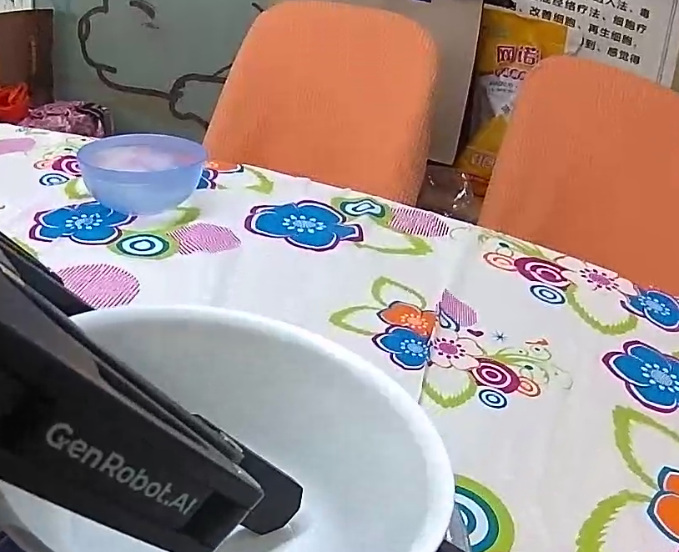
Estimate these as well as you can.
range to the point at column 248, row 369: 167 mm
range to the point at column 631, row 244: 870 mm
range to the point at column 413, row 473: 136 mm
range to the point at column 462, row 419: 300 mm
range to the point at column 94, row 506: 88 mm
